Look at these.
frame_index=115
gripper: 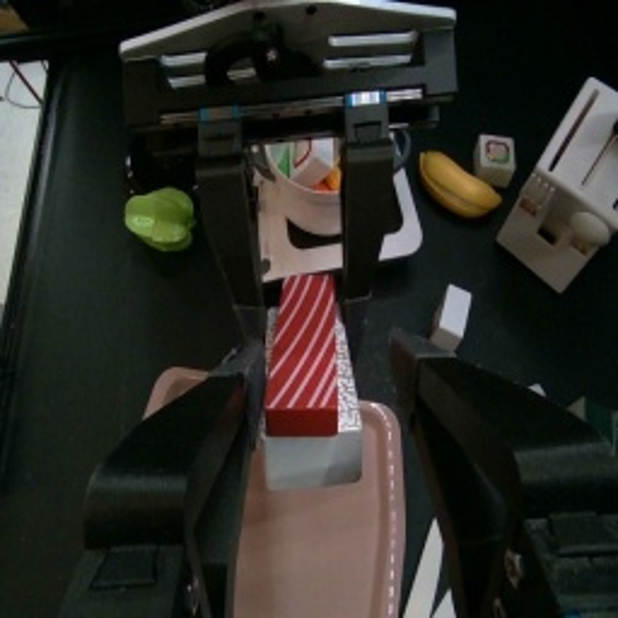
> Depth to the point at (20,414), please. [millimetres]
360 millimeters
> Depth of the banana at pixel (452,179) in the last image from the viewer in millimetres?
432 millimeters
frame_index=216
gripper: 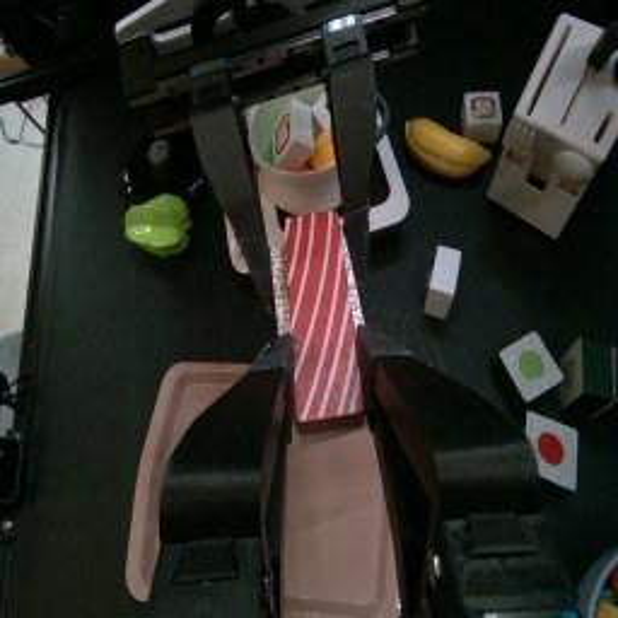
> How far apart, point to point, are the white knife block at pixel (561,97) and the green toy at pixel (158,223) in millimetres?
398 millimeters
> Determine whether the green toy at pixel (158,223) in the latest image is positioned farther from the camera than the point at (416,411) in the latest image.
yes
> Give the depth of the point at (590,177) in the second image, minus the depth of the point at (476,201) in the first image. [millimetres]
-123 millimeters
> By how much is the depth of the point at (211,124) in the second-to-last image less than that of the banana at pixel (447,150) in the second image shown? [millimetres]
269 millimeters
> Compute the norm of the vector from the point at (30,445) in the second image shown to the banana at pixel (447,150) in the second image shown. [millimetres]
502 millimeters
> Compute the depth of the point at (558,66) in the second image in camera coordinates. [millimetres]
302 millimeters
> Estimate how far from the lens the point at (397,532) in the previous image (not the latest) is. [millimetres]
310 millimeters
